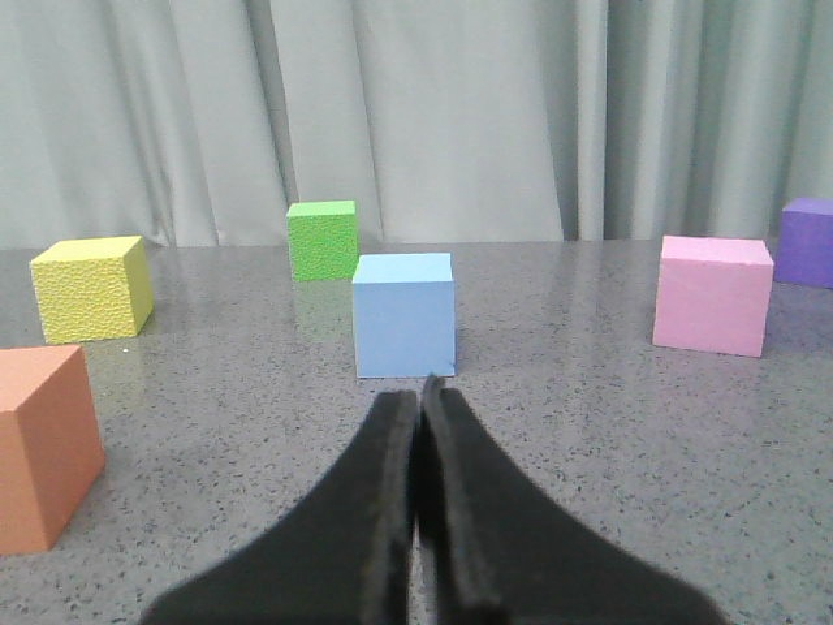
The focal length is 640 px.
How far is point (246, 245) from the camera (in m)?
0.720
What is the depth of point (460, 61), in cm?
65.6
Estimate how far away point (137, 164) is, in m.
0.706
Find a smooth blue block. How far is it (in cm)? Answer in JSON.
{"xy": [405, 314], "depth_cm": 37.3}
